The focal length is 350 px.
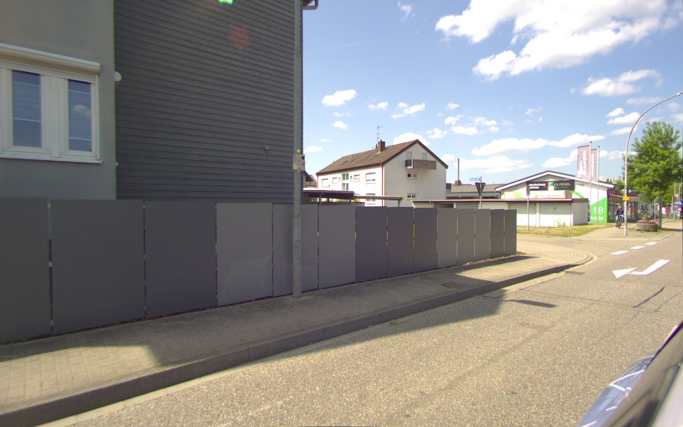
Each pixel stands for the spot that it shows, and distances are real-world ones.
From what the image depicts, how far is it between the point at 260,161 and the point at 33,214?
522cm

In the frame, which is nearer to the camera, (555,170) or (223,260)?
(223,260)

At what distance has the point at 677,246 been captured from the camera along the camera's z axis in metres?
14.7

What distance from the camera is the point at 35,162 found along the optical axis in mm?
5093

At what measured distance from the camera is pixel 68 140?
5378 mm

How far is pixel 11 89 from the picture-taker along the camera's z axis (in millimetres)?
4967

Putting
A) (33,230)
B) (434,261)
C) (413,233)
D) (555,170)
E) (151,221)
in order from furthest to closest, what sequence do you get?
1. (555,170)
2. (434,261)
3. (413,233)
4. (151,221)
5. (33,230)

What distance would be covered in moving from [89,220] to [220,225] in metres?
1.51

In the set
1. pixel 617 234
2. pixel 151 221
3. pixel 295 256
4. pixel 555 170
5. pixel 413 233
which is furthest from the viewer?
pixel 555 170

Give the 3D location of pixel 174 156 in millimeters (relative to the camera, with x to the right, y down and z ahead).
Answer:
(-3386, -1058, 7377)

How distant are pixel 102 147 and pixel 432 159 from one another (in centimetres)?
4537

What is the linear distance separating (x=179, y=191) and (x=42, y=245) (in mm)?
3818

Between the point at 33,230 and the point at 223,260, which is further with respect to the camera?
the point at 223,260

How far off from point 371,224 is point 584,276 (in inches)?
224

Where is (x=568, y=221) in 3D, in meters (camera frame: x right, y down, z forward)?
(20.29, 1.02, 30.88)

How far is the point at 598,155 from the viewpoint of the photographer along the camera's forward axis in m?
33.2

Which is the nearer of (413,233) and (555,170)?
(413,233)

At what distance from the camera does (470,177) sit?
65.3 ft

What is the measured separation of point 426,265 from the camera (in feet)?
26.7

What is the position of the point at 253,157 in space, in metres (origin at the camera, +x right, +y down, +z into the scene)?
(-2.00, -1.21, 8.50)

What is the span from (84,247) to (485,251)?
9284 millimetres

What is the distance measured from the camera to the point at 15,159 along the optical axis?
16.2 ft

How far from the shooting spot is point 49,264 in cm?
376
